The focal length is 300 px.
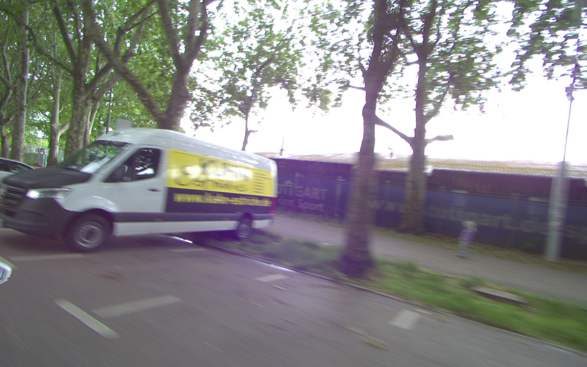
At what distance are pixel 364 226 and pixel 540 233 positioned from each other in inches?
367

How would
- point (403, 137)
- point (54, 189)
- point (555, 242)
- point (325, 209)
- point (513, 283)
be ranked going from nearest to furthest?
1. point (54, 189)
2. point (513, 283)
3. point (555, 242)
4. point (403, 137)
5. point (325, 209)

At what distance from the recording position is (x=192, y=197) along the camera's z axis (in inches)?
286

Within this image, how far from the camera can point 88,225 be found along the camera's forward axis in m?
5.44

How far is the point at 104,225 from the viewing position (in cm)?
564

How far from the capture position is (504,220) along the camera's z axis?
39.9 feet

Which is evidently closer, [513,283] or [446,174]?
[513,283]

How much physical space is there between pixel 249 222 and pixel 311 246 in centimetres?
204

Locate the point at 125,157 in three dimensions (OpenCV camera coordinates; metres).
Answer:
(-3.31, -0.64, 5.91)

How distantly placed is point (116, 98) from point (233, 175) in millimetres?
31489

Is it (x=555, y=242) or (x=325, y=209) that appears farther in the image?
(x=325, y=209)

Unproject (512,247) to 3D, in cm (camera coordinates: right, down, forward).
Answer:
(869, 214, 1204)

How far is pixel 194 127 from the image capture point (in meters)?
20.7

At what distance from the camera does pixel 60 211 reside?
16.5 feet

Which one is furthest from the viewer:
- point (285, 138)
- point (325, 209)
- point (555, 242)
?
point (285, 138)

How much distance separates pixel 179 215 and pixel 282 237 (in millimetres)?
3635

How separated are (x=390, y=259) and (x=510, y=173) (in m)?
12.4

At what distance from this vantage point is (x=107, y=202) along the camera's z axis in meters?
5.65

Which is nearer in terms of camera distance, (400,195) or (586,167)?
(400,195)

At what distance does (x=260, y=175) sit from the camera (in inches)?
380

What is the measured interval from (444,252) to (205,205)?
26.0 ft

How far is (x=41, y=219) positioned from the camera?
487 centimetres

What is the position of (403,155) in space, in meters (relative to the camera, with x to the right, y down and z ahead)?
(8.34, -2.68, 23.22)
